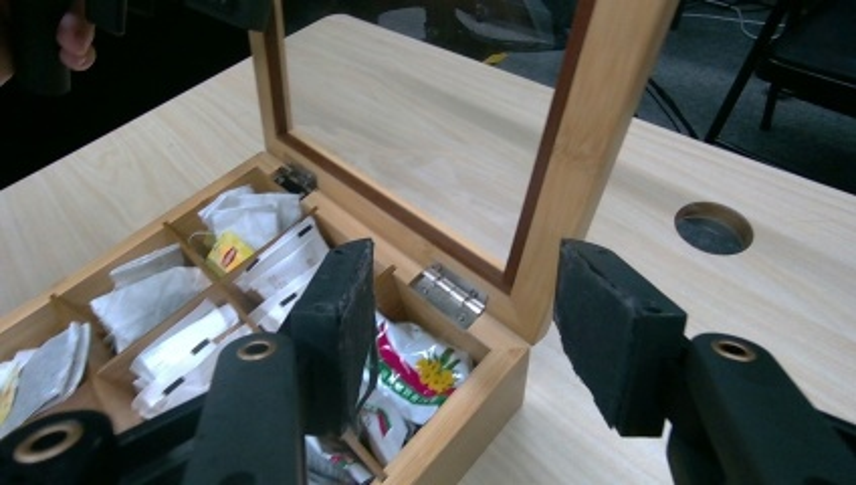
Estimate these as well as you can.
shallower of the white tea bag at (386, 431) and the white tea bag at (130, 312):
the white tea bag at (386, 431)
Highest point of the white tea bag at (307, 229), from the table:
7.5 cm
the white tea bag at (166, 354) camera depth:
22.7 cm
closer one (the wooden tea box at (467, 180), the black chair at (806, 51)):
the wooden tea box
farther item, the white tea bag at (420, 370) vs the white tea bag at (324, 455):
the white tea bag at (420, 370)
